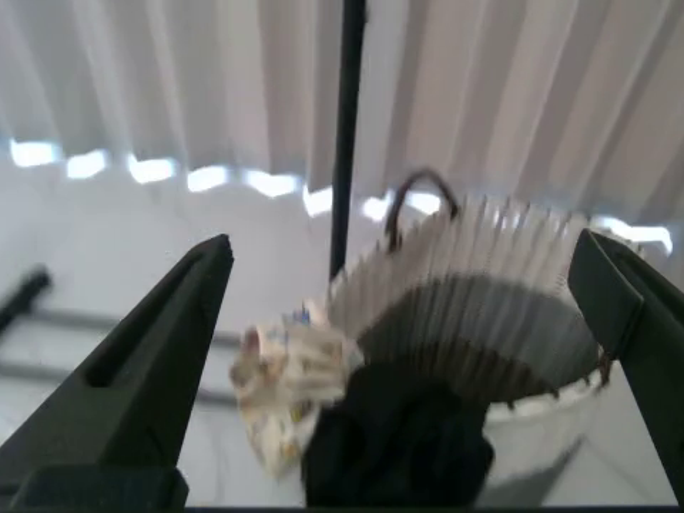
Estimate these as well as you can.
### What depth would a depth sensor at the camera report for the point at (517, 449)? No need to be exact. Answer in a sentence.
The camera is separated from the point at (517, 449) by 17 inches.

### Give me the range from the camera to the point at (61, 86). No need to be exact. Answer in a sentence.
The camera sees the point at (61, 86) at a depth of 51 inches.

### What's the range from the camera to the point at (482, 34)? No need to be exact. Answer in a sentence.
From the viewpoint of this photo, the point at (482, 34) is 43 inches away.

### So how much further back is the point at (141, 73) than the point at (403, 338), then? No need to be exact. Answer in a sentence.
Relative to the camera, the point at (141, 73) is deeper than the point at (403, 338) by 18 inches.

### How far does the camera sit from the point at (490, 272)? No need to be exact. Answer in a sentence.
The camera sees the point at (490, 272) at a depth of 30 inches.

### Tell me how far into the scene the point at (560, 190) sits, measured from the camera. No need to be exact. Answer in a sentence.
The point at (560, 190) lies at roughly 51 inches from the camera.

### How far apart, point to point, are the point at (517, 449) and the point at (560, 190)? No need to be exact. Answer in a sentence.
Measured point to point, the point at (517, 449) and the point at (560, 190) are 41 inches apart.

